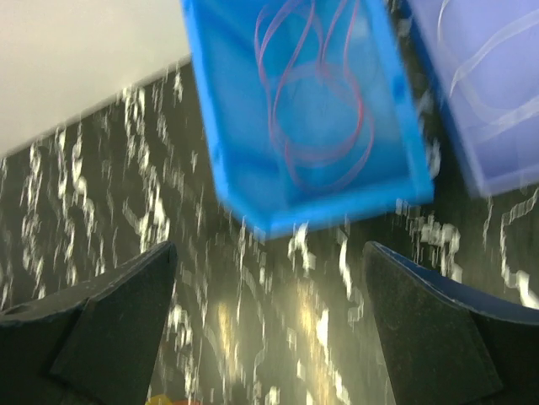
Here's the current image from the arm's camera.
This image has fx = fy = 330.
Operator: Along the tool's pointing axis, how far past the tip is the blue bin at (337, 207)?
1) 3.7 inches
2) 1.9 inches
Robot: 1)
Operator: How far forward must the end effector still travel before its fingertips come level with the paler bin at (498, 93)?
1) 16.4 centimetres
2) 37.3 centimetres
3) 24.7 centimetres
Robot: 1)
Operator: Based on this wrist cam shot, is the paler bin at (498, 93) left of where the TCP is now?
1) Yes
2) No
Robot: 2)
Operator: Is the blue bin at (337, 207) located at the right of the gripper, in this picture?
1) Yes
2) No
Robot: 1)
